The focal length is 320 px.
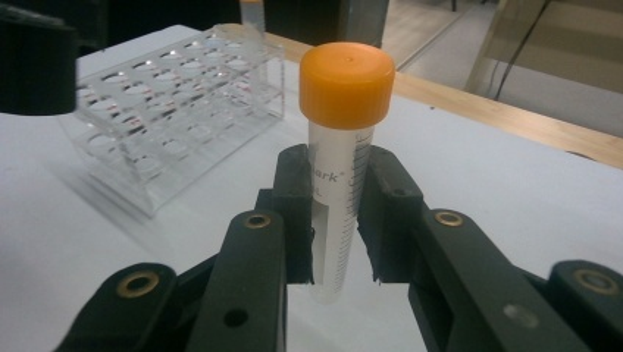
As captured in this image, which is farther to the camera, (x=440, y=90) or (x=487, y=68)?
(x=487, y=68)

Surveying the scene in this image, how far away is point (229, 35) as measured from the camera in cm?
28.5

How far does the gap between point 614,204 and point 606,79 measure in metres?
1.226

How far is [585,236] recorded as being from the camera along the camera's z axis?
0.224 meters

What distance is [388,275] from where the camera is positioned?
85 millimetres

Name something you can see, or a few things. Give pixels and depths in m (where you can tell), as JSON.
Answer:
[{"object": "clear acrylic rack", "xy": [177, 103]}, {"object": "orange screw cap", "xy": [347, 90], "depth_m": 0.058}]

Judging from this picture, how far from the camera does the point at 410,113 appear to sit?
13.01 inches

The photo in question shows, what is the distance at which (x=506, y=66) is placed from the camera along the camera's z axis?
1267mm

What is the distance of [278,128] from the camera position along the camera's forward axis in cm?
30.4

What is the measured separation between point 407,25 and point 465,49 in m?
0.518

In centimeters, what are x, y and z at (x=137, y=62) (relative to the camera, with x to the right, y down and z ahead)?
(-13.2, -8.8, 24.2)

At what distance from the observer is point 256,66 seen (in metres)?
0.254

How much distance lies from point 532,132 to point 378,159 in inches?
13.60

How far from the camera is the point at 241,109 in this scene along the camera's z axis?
27.0 cm

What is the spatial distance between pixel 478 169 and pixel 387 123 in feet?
0.305

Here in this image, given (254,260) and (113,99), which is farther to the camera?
(113,99)

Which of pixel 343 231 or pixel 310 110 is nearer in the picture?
pixel 310 110

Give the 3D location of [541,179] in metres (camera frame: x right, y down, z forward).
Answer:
(0.194, 0.002, 0.266)
